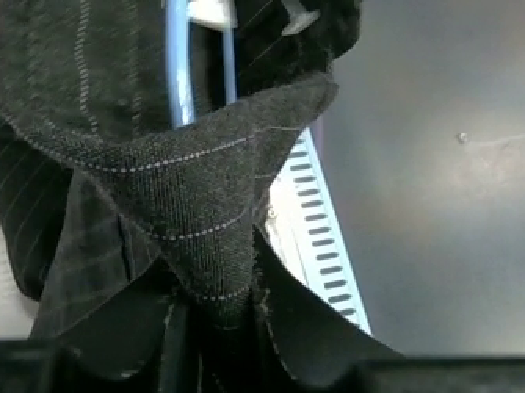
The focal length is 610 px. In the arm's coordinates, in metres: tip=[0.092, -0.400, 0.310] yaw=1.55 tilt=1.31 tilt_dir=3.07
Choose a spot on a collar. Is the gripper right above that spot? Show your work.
Collar: pixel (206, 224)
Where the gripper would land: (217, 239)
Gap right in the image ≈ -0.011 m
Gap up in the image ≈ -0.017 m, after correcting for the viewing angle (in raw pixels, the point is above the landing spot)
Image right, in the arm's axes = (cos(yaw), sin(yaw)) = (cos(1.55), sin(1.55)) = (0.021, 1.000)
Image up, in the arm's axes = (-sin(yaw), cos(yaw)) = (-1.000, 0.021)
Move = gap right · image right + gap up · image up = -0.011 · (0.021, 1.000) + (-0.017) · (-1.000, 0.021) = (0.017, -0.011) m
Goal = tip + move = (0.092, -0.400) + (0.017, -0.011) = (0.109, -0.411) m
Distance to move = √(0.017² + (-0.011)²) = 0.02025 m
Lined up (within 0.02 m)? 0.02025 ≥ 0.02, so no
